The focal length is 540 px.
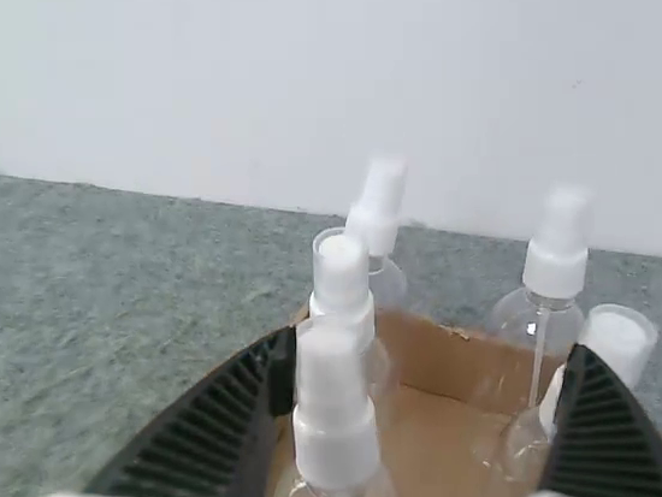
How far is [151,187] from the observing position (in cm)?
50.5

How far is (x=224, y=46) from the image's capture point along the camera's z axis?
426 mm

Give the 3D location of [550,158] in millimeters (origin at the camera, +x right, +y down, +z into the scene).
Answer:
(176, -72, 426)

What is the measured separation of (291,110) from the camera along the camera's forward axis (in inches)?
17.63

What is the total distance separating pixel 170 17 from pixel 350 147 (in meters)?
0.171

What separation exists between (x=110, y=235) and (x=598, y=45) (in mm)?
383

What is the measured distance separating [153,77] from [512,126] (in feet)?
0.958

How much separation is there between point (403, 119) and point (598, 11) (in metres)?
0.157

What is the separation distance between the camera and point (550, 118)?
40.9 cm

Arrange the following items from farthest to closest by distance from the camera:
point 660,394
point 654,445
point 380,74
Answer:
point 380,74 > point 660,394 > point 654,445

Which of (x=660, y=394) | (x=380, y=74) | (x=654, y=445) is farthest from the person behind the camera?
(x=380, y=74)

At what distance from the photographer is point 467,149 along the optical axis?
0.440 m

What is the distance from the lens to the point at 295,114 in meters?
0.449

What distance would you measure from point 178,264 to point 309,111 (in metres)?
0.164

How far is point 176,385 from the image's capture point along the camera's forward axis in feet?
0.989

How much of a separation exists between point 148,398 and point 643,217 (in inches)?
15.06

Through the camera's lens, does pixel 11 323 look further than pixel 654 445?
Yes

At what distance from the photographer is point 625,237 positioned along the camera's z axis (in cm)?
43.7

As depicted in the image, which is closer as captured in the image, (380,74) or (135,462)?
(135,462)

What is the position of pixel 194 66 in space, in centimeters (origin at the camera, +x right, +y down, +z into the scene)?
(-10.9, -14.6, 43.8)

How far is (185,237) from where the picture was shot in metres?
0.419

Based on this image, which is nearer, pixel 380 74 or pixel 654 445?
pixel 654 445

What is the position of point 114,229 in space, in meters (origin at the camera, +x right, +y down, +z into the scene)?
(-0.166, -0.015, 0.428)
